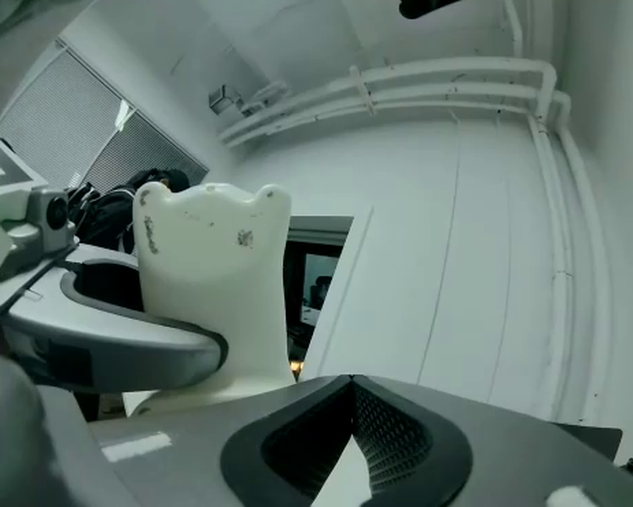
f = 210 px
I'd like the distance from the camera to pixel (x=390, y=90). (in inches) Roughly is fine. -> about 44 inches
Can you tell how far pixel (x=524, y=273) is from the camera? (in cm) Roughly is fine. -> about 59 centimeters
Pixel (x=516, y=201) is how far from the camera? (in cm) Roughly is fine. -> about 70 centimeters
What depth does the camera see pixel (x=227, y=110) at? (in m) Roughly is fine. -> about 1.99 meters
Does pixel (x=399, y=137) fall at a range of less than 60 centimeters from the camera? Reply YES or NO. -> NO
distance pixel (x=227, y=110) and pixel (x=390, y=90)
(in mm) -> about 1757 millimeters
